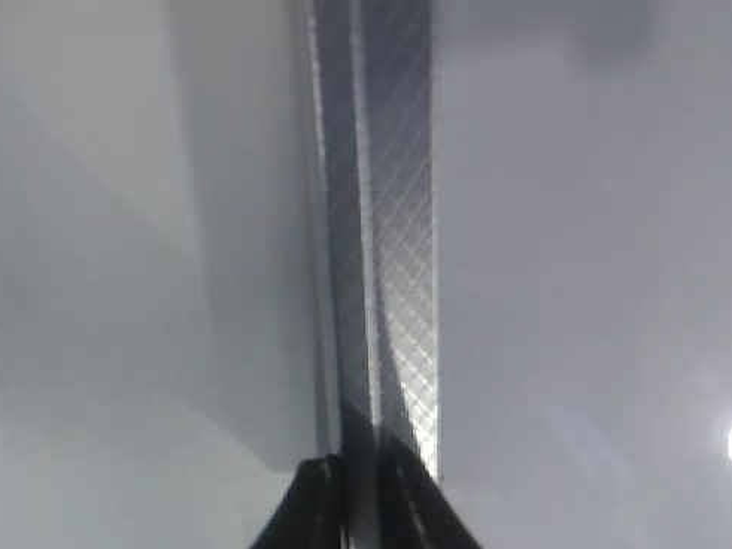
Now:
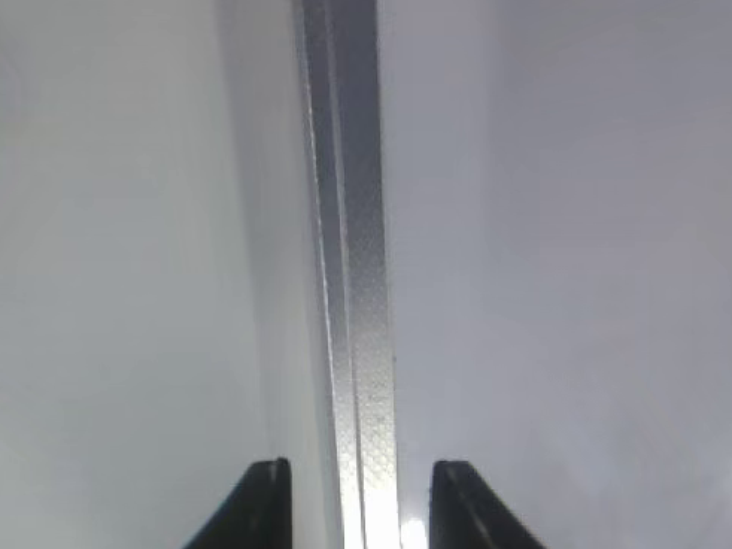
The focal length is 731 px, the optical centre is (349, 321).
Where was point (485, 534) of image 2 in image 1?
on the gripper
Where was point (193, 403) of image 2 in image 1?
[130, 536]
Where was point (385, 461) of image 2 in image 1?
out of view
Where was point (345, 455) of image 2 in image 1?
out of view
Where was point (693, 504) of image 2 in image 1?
out of view
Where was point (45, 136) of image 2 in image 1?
out of view
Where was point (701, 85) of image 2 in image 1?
out of view
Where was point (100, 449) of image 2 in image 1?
out of view
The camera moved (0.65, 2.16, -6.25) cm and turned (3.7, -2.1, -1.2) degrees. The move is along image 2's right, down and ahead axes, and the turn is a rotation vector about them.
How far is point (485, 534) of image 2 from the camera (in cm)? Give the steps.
Match in image 1: it moves with the camera, so can't triangulate
Depth ≈ 9.2 cm
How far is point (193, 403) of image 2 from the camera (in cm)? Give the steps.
Match in image 1: (130, 536)
Lens distortion: small
Corrected for the turn = (130, 536) rotated by (-3.7, 2.1, 1.2) degrees = (150, 581)
Disparity in y = 581 - 403 = 178 px
Pixels from centre = 581 - 321 = 260 px
Depth = (focal length · move down - pixels from centre · move ahead) / disparity = (731 · 2.16 - 260 · (-6.25)) / 178 = (1578.96 - (-1625)) / 178 = 3203.96 / 178 = 18.0 cm
